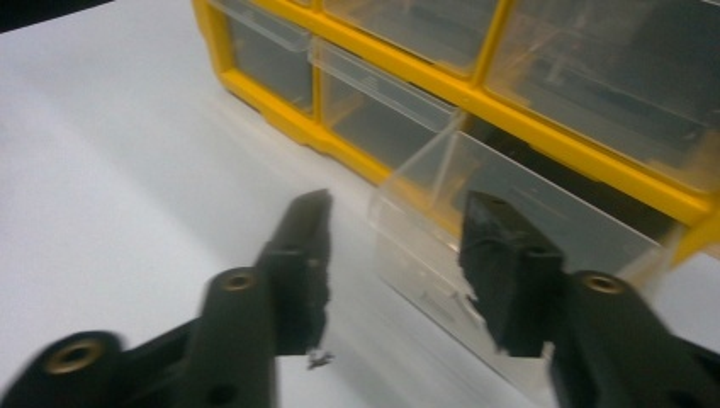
Query: the depth at the surface at x=219, y=243?
Result: 26.8 centimetres.
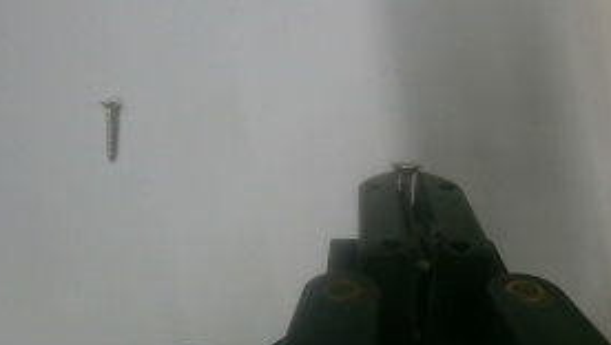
Query: the depth at the surface at x=226, y=151?
Result: 21.0 centimetres.
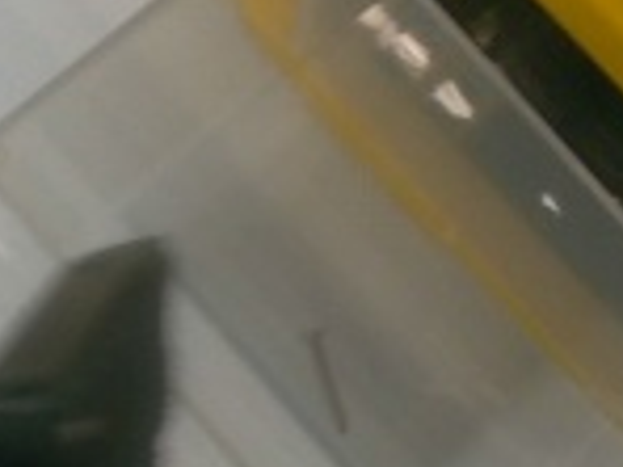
Query: the depth at the surface at x=498, y=321?
Result: 23.8 centimetres.
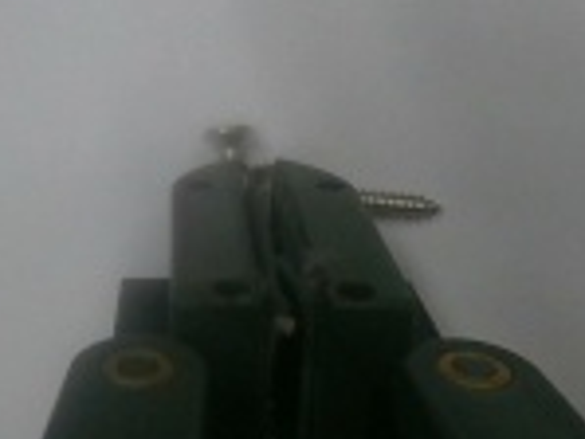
Query: the depth at the small silver screw @ x=390, y=201?
Result: 12.0 centimetres.
